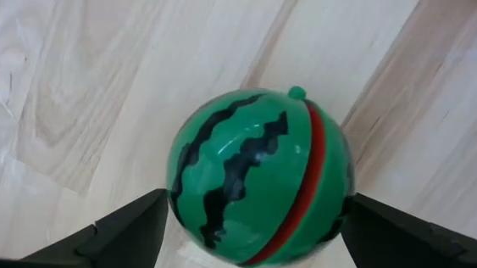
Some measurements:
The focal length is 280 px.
Check whether the width of the green striped melon is under 100 mm. Yes or no?
Yes

depth of the green striped melon
Answer in mm.
About 77 mm

